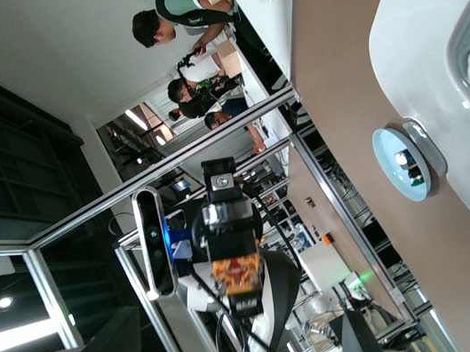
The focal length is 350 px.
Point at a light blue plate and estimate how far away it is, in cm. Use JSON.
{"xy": [387, 141], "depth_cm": 77.1}
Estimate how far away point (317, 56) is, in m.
0.909
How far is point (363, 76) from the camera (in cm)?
73.3
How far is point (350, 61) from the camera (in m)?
0.753
